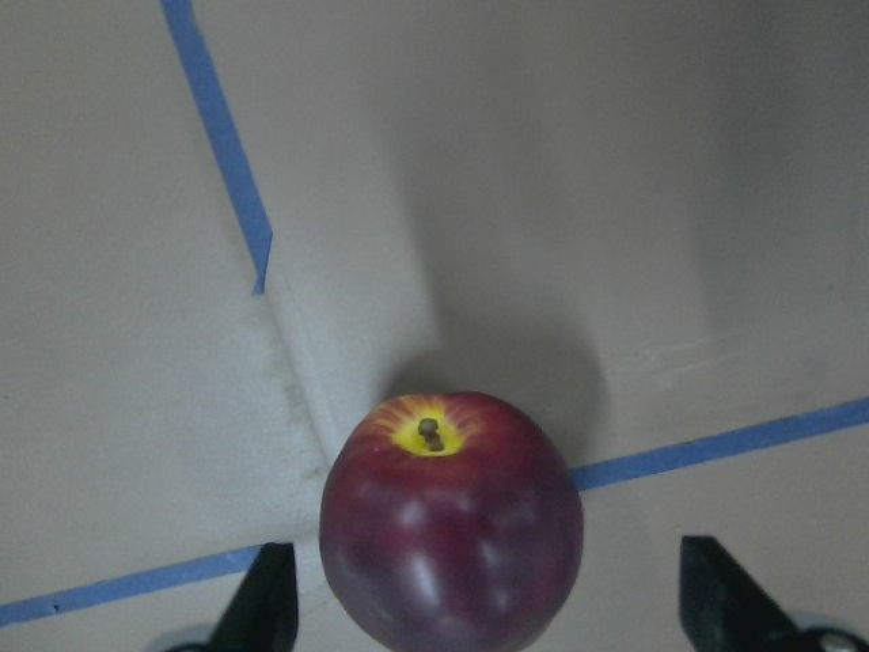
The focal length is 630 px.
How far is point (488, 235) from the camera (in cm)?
20.8
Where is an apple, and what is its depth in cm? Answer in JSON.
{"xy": [451, 515], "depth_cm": 16.9}
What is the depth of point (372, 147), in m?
0.203
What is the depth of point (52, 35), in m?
0.199
